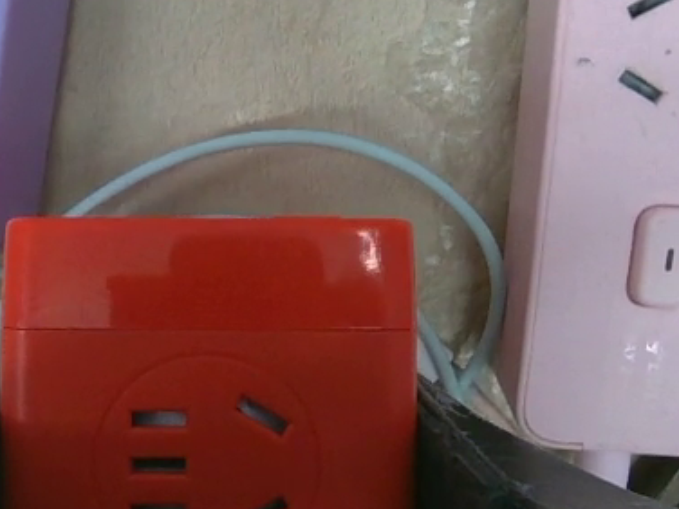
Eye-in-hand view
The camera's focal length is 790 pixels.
Question: Along the viewing direction, how far away is the spot at (x=371, y=224)? Write numbers in words.
Answer: eleven centimetres

Question: I'm checking: the spot at (x=219, y=136) further than 10 centimetres from the camera? Reply YES or NO.
Answer: YES

Question: What's the depth of the spot at (x=354, y=305) in this frame? Write numbers in words.
Answer: eleven centimetres

Question: Of the spot at (x=111, y=493) and the spot at (x=649, y=342), which is a longer way from the camera?
Answer: the spot at (x=649, y=342)

